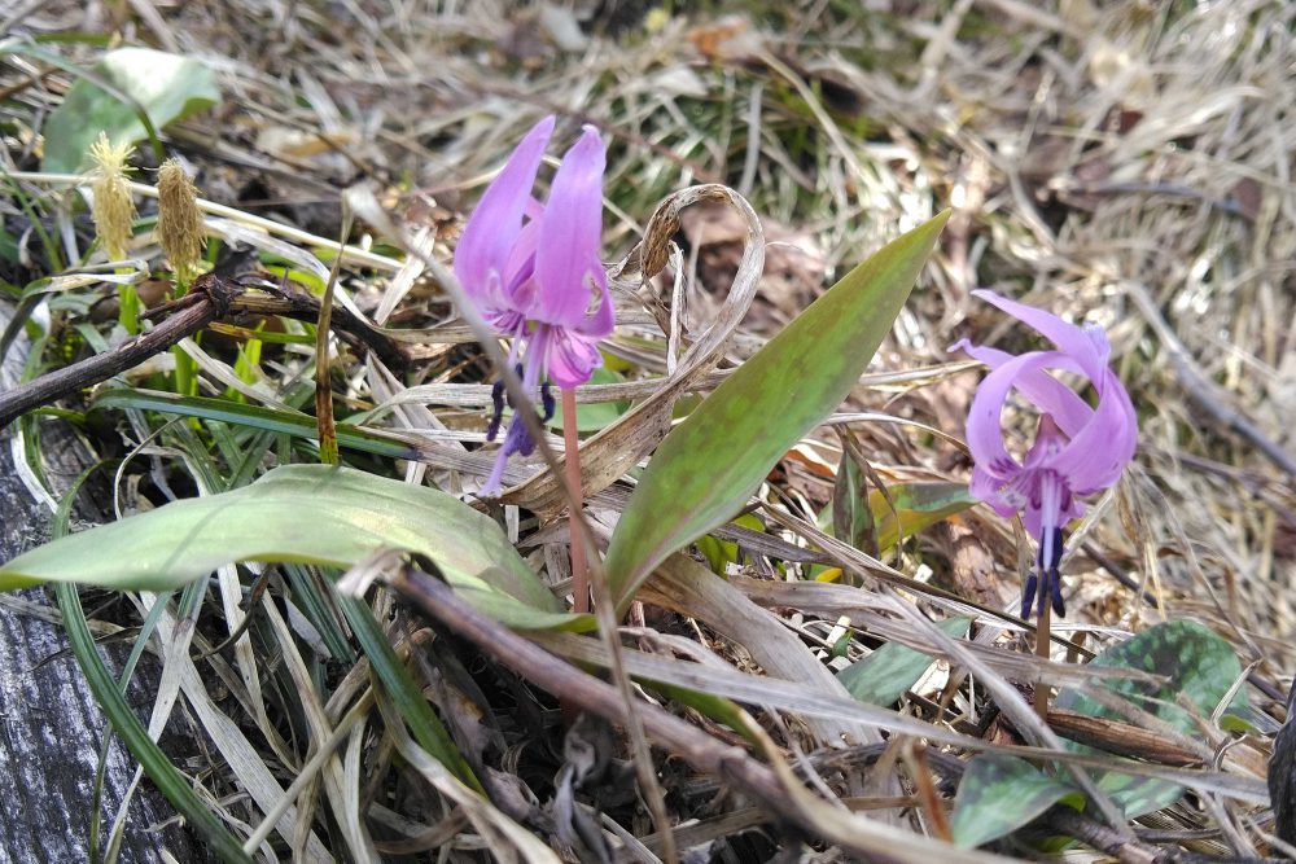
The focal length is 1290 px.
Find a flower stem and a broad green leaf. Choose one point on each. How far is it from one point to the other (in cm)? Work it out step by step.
Flower stem: at (578, 499), depth ≈ 24.0 cm
Broad green leaf: at (763, 413), depth ≈ 24.2 cm
Difference in the image plane ≈ 3.8 cm
Depth difference = 24.2 − 24.0 = 0.2 cm
Distance = √(difference in the image plane² + depth difference²) = √(3.8² + 0.2²) = 3.8 cm
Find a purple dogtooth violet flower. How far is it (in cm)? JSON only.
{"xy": [541, 275], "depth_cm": 21.5}
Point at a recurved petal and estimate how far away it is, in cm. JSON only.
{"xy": [570, 235], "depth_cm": 21.1}
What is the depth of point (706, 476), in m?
0.240
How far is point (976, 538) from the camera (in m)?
0.362
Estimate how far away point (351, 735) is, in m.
0.246
